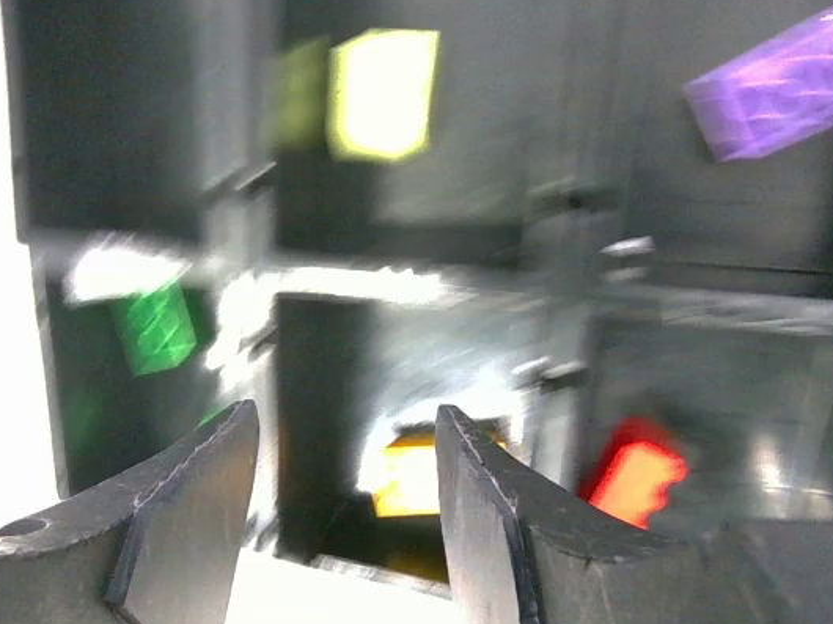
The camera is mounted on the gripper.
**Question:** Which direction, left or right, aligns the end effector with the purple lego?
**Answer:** Right

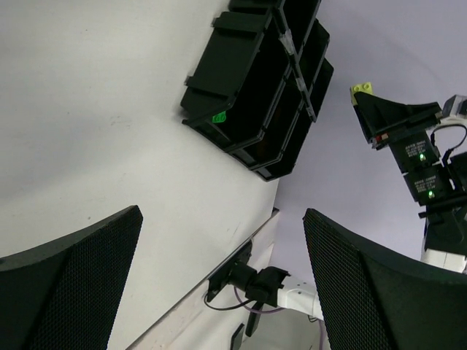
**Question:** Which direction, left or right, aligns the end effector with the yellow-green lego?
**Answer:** Right

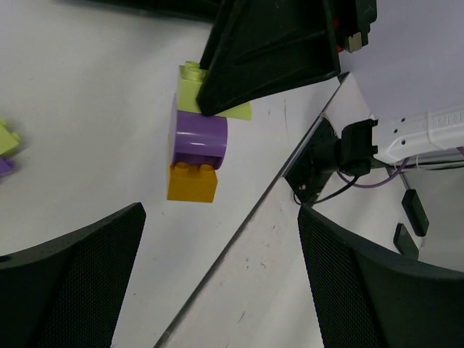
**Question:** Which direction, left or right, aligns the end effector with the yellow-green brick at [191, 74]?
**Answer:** Left

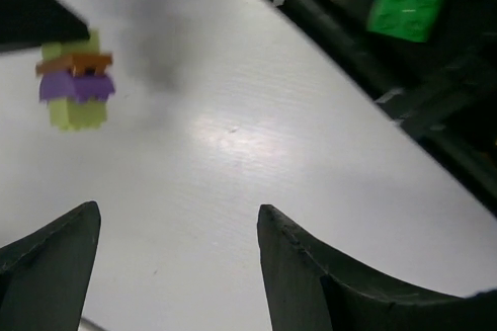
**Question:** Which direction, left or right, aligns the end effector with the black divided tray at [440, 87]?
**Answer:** Right

